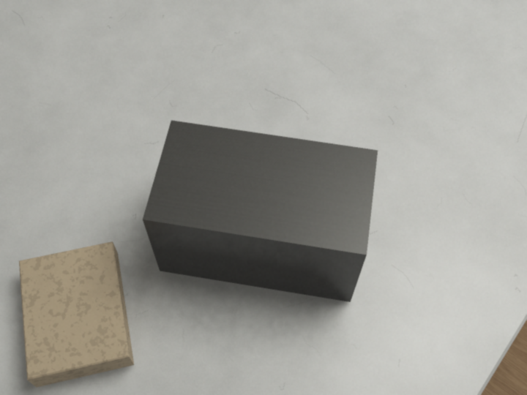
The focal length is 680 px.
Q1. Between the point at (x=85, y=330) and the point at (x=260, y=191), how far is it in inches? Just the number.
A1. 5.4

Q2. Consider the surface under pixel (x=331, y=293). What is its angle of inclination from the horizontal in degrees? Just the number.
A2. 90

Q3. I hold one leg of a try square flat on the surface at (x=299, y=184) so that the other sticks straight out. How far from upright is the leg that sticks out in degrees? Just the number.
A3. 0

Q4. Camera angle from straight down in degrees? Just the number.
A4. 29

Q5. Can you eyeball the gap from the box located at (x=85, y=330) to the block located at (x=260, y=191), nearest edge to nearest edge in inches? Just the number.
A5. 1.0

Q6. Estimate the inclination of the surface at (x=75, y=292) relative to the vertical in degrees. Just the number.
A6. 90

